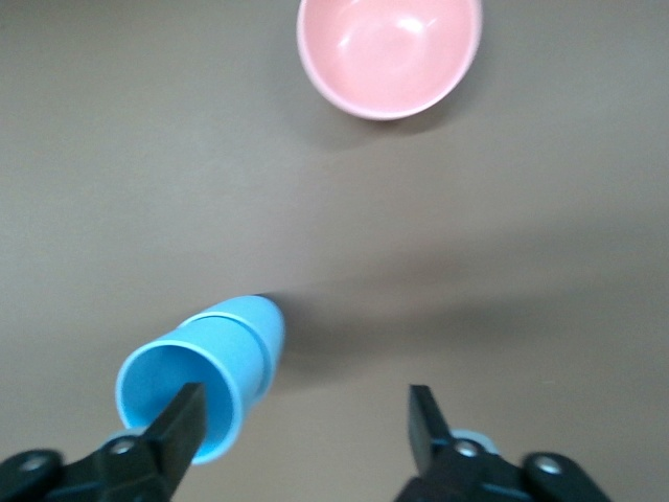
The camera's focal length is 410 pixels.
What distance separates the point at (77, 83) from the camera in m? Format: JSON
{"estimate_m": 0.375}
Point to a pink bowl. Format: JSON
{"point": [389, 51]}
